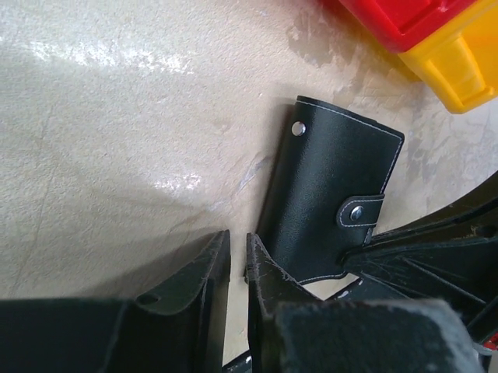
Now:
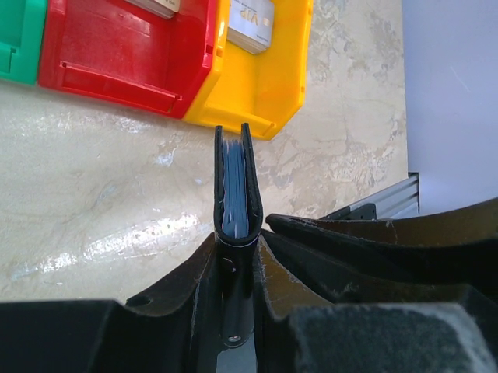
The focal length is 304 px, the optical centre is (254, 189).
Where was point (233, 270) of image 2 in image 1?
moved
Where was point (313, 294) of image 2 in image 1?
on the gripper
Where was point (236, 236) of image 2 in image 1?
moved
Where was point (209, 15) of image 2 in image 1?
out of view
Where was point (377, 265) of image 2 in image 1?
moved
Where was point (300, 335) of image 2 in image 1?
on the gripper
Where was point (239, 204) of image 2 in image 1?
moved
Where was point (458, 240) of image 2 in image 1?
on the gripper
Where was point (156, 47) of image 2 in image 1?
out of view
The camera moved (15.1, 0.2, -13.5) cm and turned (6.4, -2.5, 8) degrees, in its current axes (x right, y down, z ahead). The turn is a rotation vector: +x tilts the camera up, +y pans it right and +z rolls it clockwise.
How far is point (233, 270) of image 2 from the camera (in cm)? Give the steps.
Same point in image 1: it moved, so can't triangulate
Estimated depth ≈ 11.4 cm
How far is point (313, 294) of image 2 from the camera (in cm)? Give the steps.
Same point in image 1: it moves with the camera, so can't triangulate
Estimated depth ≈ 7.8 cm
